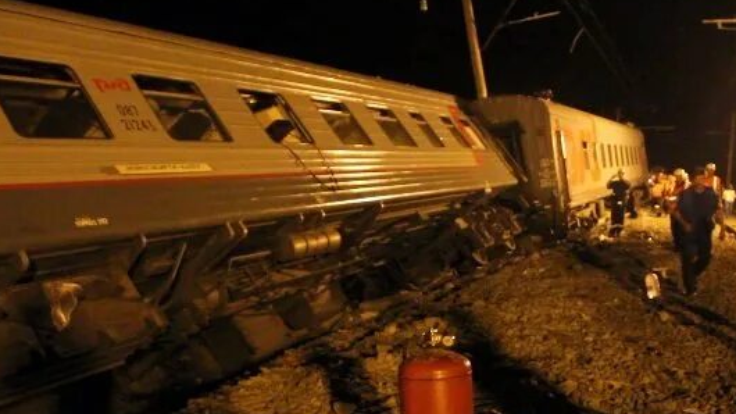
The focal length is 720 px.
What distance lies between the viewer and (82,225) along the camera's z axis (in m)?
4.60

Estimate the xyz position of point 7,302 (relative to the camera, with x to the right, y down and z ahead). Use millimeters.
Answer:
(-2142, 566, 4370)

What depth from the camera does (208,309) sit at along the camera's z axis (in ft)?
20.6

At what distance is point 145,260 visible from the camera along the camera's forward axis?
5.23 meters

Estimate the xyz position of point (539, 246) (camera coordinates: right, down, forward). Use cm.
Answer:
(333, 77, 1386)

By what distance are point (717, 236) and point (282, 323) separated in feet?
41.5

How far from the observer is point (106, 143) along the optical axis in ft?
16.7

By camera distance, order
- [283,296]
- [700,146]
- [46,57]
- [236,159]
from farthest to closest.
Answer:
[700,146] → [283,296] → [236,159] → [46,57]

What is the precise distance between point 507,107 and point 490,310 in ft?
19.2

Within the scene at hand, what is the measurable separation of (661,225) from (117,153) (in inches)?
699

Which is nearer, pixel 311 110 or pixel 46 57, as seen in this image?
pixel 46 57

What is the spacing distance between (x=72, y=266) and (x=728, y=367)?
5.39m

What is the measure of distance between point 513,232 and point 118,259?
862cm

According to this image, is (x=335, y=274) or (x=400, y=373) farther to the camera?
(x=335, y=274)

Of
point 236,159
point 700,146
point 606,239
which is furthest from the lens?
point 700,146

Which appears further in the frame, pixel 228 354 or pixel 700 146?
pixel 700 146

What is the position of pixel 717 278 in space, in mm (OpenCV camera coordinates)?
(5294, 1084, 10740)

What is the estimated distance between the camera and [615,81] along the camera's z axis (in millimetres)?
36971

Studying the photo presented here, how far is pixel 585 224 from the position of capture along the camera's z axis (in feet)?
57.2

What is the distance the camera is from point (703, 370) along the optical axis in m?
6.17

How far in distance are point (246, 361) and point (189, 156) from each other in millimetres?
2312

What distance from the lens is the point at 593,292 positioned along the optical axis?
9.73 metres

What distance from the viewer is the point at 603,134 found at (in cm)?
2016
